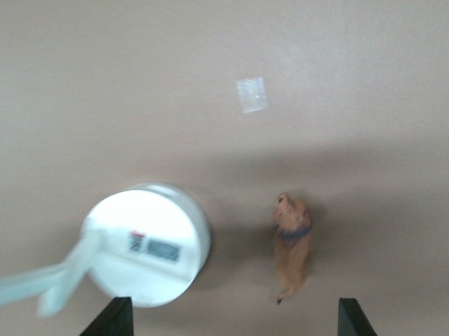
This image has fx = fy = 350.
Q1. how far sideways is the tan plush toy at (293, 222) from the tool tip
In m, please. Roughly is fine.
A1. right 0.04 m

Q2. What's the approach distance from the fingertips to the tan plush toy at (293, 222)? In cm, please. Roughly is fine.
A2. about 11 cm

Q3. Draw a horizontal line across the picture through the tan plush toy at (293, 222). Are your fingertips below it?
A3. yes

